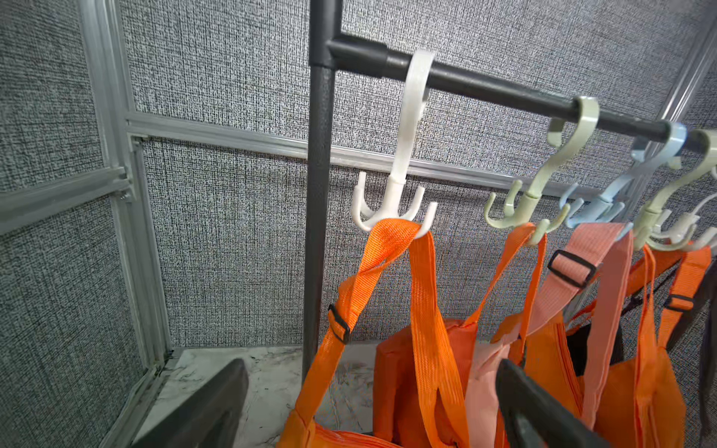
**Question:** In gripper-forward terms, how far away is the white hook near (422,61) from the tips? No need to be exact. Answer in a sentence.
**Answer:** For the fingertips to be even with the white hook near (422,61), the arm must advance 14 cm.

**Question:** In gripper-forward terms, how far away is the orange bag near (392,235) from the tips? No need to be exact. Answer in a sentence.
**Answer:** For the fingertips to be even with the orange bag near (392,235), the arm must advance 12 cm.

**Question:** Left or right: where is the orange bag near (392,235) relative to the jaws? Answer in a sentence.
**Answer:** Horizontally, the orange bag near (392,235) is offset from the gripper to the right.

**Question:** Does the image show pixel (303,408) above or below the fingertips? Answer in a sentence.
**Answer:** In the image, pixel (303,408) is below the fingertips.

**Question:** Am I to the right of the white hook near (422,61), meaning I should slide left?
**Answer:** No.

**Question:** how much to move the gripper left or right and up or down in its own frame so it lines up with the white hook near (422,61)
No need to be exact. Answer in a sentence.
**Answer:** To line the gripper up with the white hook near (422,61) in its own frame, it should move 4 cm right and 11 cm up.

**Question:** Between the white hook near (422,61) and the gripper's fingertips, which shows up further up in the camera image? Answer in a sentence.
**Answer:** The white hook near (422,61) is further up in the camera image.

